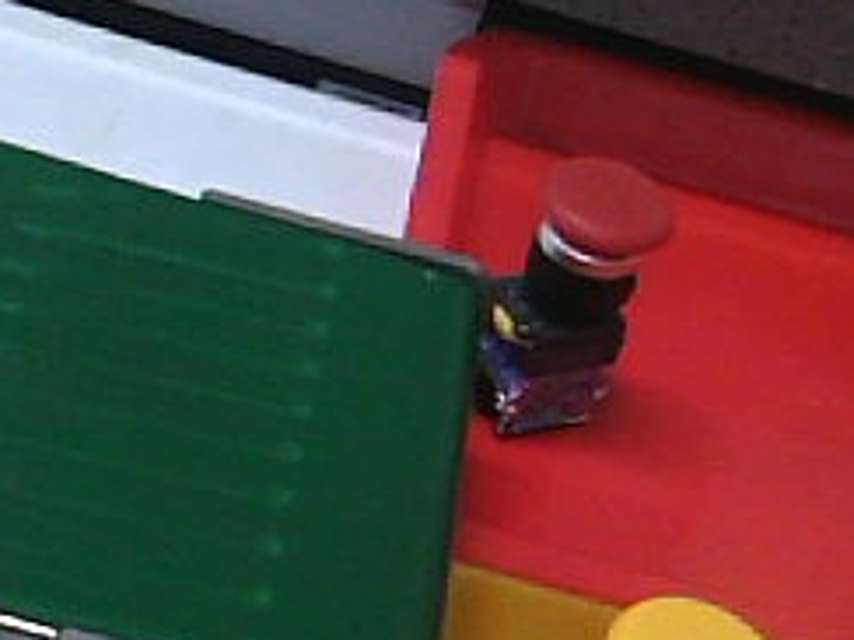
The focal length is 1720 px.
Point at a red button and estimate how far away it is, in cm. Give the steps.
Location: (607, 208)
Endpoints: (549, 195), (674, 227)
Size in the image = √((674 - 549)² + (227 - 195)²) = 129 px
Real size ≈ 3.4 cm
Depth = focal length × real size / size in the image = 1720 × 3.4 / 129 = 45.3 cm
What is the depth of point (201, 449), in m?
0.38
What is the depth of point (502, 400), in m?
0.49
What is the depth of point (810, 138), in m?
0.58
